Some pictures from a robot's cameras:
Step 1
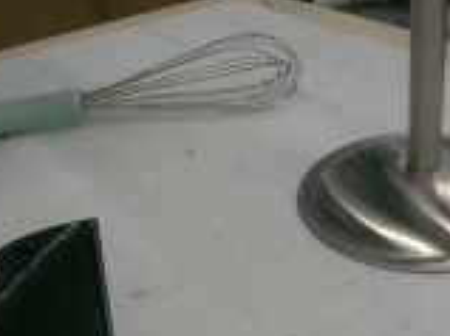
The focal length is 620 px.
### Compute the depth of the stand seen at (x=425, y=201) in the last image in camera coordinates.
32.8 cm.

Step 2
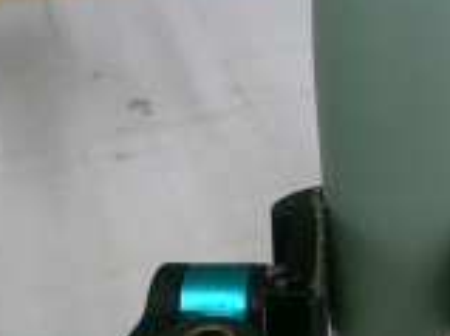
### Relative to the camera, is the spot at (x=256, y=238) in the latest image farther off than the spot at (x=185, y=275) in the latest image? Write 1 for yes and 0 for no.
1

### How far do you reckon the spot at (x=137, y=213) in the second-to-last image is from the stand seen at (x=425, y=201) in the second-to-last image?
16.9 cm.

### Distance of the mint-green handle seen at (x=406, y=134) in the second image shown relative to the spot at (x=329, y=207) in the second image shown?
1.8 cm.

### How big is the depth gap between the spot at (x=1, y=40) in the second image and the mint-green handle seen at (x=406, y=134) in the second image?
46.9 cm.

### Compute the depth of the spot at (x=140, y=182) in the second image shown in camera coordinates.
42.3 cm.

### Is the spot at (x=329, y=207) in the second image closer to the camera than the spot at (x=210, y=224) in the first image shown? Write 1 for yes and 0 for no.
1

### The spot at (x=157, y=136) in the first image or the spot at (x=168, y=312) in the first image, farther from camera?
The spot at (x=157, y=136) in the first image.

